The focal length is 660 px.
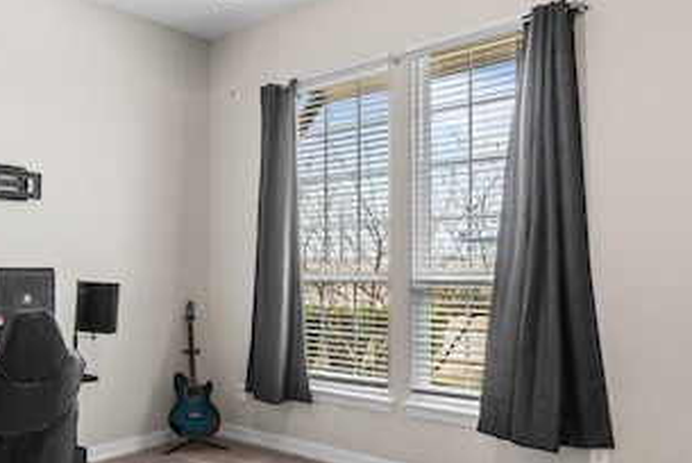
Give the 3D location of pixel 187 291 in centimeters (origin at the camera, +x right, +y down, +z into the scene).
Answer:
(-119, 45, 473)

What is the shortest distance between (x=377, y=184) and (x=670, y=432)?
2.01m

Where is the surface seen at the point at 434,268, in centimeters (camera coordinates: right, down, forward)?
(49, 22, 387)

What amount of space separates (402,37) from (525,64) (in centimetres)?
84

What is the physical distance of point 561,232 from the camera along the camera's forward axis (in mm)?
3314

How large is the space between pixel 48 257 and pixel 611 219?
309cm

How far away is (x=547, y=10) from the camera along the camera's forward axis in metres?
3.40

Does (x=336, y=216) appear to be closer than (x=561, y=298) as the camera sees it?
No

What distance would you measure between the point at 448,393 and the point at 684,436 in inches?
45.4

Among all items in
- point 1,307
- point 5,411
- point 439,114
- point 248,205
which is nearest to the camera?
point 5,411

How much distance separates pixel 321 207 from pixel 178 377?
1560 millimetres

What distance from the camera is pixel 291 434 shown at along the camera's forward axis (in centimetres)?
434

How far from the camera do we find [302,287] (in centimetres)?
436

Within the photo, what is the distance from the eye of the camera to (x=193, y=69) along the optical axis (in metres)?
4.87

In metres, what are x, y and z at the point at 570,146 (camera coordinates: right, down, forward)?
(1.04, -0.40, 3.31)

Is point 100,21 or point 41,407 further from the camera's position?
point 100,21

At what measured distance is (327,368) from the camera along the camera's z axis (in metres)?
4.33

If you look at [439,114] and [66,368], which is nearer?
[66,368]

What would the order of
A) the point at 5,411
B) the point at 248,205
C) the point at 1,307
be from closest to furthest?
the point at 5,411, the point at 1,307, the point at 248,205

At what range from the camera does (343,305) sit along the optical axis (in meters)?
4.29

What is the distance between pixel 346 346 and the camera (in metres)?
4.25

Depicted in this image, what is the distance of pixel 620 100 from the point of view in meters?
3.29

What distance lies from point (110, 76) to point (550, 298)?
3.03 m
